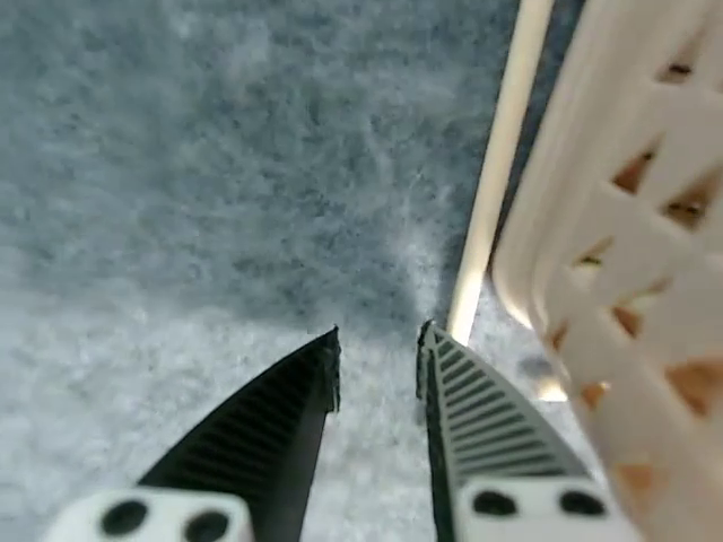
[request] What's the distance from my viewpoint to the surface at column 116, row 510?
(A) 23.1 cm (B) 7.4 cm (C) 41.0 cm (D) 13.1 cm
[reply] (B)
[request] Check whether the distance from the camera to the surface at column 449, row 424 is below 4.8 cm.
(A) Yes (B) No
[reply] (B)
[request] I want to know how far the surface at column 594, row 33 is from the camera.
(A) 4.5 cm (B) 44.5 cm (C) 9.7 cm (D) 20.8 cm
[reply] (C)
[request] Does the surface at column 36, row 40 fall at a range of less than 26 cm from the camera?
(A) Yes (B) No
[reply] (A)
[request] What is the distance between the surface at column 64, row 25 and the surface at column 449, row 424, measured point to point?
(A) 5.8 cm (B) 11.1 cm
[reply] (B)
